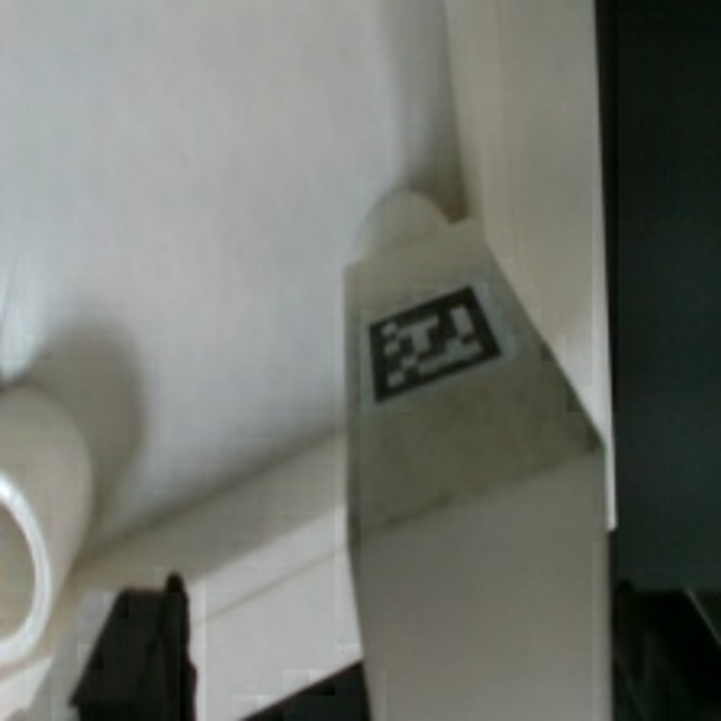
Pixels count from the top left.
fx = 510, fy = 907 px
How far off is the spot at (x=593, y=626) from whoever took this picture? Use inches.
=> 2.6
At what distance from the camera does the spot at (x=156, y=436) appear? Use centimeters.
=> 15.1
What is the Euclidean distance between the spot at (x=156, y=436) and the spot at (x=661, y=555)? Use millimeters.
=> 166
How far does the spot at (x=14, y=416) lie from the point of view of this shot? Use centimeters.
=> 13.9
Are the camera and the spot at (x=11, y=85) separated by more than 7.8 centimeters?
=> yep
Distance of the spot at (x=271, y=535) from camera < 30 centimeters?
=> yep
